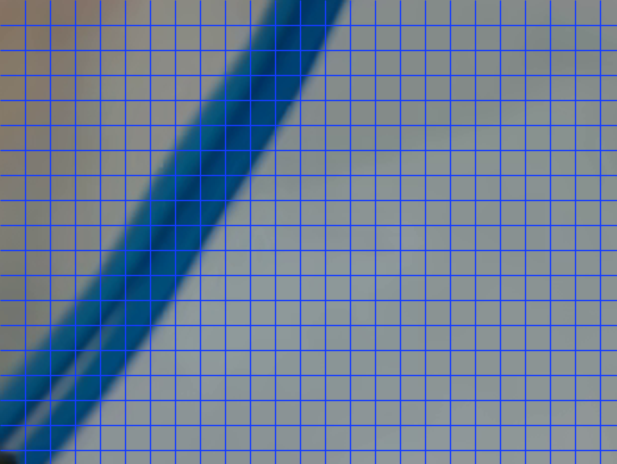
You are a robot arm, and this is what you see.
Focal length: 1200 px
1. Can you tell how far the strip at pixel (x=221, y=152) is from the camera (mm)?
~299 mm
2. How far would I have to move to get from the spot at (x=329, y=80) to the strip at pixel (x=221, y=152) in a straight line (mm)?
~32 mm
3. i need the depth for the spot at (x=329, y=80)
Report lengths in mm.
~301 mm
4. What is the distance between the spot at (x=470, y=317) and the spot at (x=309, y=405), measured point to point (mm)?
~42 mm
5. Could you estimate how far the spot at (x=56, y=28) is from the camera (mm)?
~314 mm
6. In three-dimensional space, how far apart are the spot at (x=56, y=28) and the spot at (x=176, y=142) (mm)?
~44 mm
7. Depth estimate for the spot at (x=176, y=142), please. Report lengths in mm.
~301 mm
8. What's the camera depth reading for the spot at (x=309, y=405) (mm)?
~269 mm
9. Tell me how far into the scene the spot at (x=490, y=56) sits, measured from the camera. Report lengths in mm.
~301 mm
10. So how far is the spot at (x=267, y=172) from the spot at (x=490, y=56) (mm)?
~63 mm
